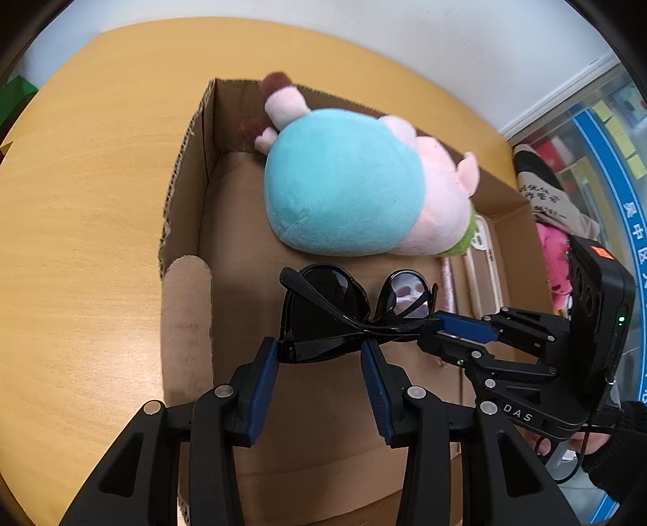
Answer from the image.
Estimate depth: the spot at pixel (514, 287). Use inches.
12.0 inches

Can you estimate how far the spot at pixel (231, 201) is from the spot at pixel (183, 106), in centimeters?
15.3 centimeters

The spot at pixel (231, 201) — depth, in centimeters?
18.5 centimeters

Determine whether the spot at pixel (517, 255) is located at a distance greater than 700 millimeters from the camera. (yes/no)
No

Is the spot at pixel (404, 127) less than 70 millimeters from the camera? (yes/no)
No

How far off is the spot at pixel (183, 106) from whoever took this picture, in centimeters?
19.9 centimeters

